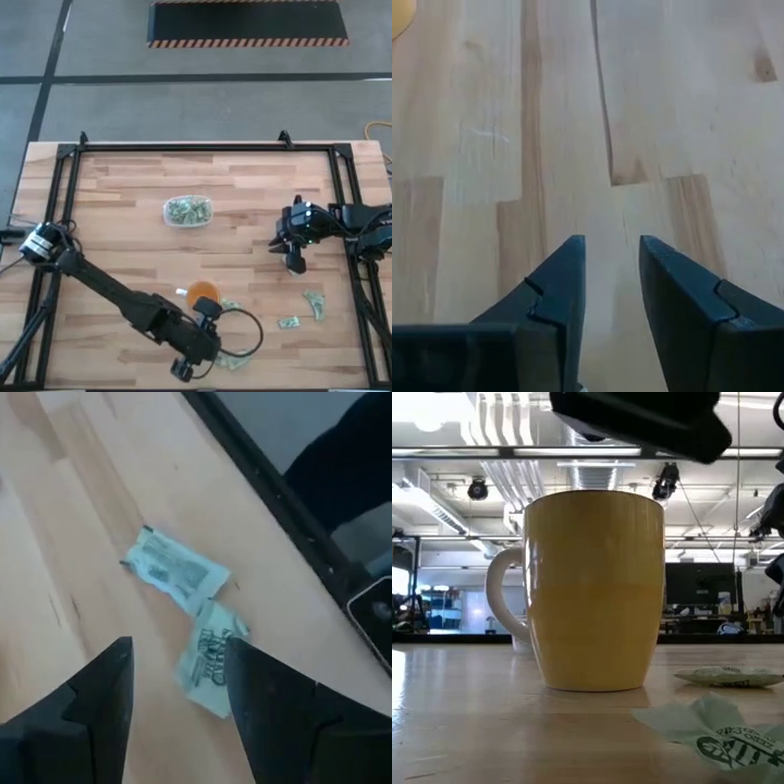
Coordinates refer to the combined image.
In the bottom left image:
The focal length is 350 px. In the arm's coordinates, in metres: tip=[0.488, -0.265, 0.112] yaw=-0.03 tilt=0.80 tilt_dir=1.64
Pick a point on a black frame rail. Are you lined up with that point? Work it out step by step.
Black frame rail: pixel (274, 490)
Spot straight below the gripper: (183, 697)
Offset right in the image ≈ 0.063 m
Offset up in the image ≈ 0.124 m
Image right, in the arm's axes = (cos(yaw), sin(yaw)) = (cos(-0.03), sin(-0.03)) = (1.000, -0.030)
Image up, in the arm's axes = (-sin(yaw), cos(yaw)) = (0.030, 1.000)
Move = offset right · image right + offset up · image up = 0.063 · (1.000, -0.030) + 0.124 · (0.030, 1.000) = (0.067, 0.122) m
Target = tip + move = (0.488, -0.265) + (0.067, 0.122) = (0.555, -0.143) m
Length of the move = √(0.067² + 0.122²) = 0.139 m
Lined up (within 0.02 m)? 0.139 ≥ 0.02, so no
